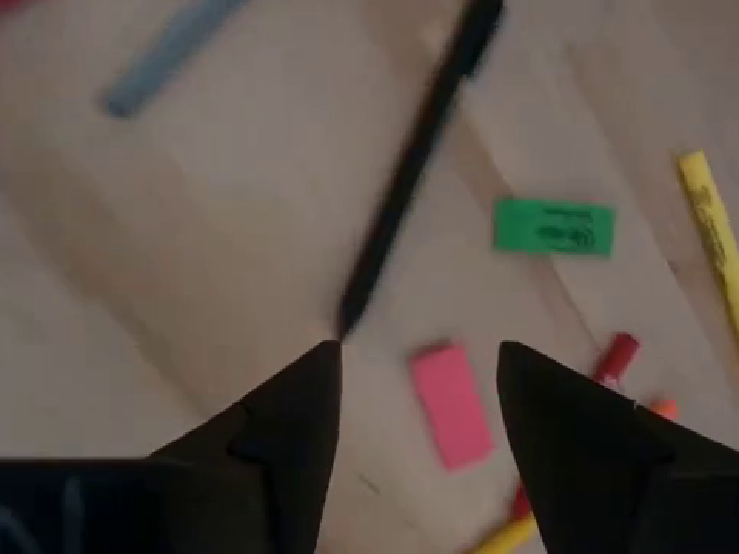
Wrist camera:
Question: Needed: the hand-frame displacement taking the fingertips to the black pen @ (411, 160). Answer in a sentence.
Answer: The move is 0.1 centimeters left, 3.6 centimeters up and 8.0 centimeters forward.

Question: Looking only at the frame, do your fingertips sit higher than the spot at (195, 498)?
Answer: Yes.

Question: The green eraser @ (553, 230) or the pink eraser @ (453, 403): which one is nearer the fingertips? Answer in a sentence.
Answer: That's the pink eraser.

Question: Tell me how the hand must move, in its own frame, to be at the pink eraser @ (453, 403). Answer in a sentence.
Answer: Measured from the fingertips in the gripper frame, the pink eraser @ (453, 403) lies 1.6 centimeters right, 5.1 centimeters down and 6.2 centimeters forward.

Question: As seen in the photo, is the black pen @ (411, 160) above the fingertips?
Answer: Yes.

